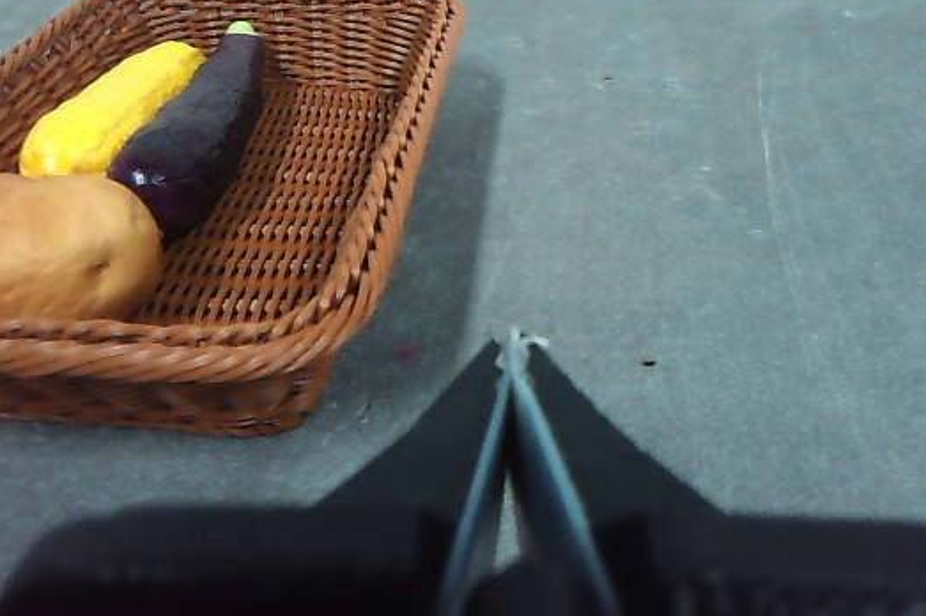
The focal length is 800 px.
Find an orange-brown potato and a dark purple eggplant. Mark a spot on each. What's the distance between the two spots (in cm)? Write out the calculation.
Orange-brown potato: pixel (41, 246), depth ≈ 24.4 cm
Dark purple eggplant: pixel (197, 135), depth ≈ 32.4 cm
Difference in the image plane ≈ 4.3 cm
Depth difference = 32.4 - 24.4 = 8.0 cm
Total distance = √(difference in the image plane² + depth difference²) = √(4.3² + 8.0²) = 9.1 cm
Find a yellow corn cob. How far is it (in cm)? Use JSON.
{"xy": [110, 107], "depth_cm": 33.7}
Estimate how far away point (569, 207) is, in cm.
37.8
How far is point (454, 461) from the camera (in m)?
0.09
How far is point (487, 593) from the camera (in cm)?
10.5
